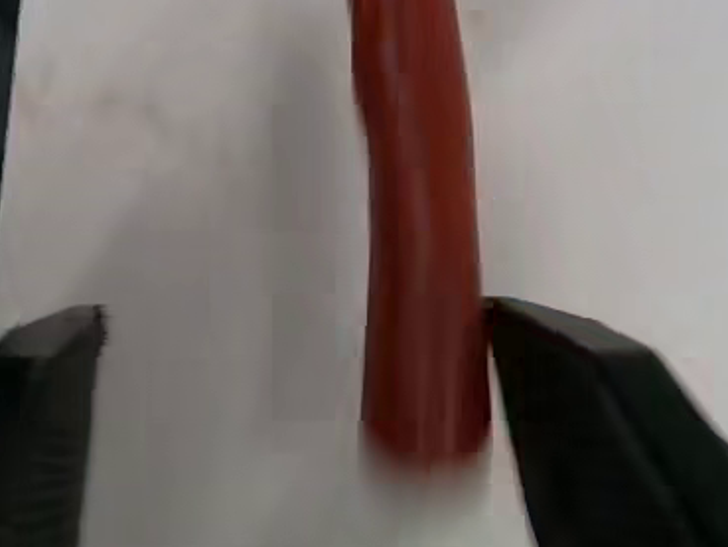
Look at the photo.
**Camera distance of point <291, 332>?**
0.154 metres

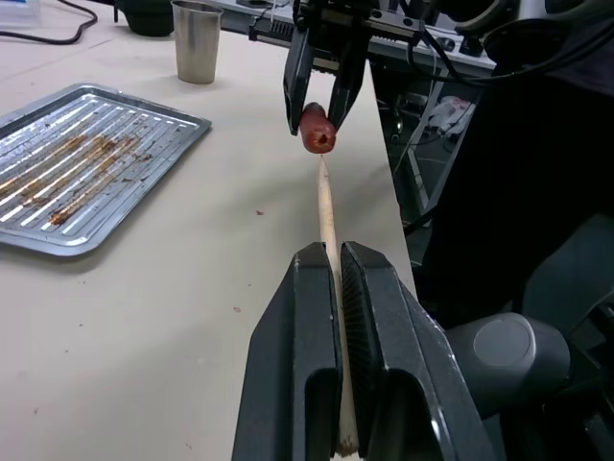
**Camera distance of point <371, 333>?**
0.065 metres

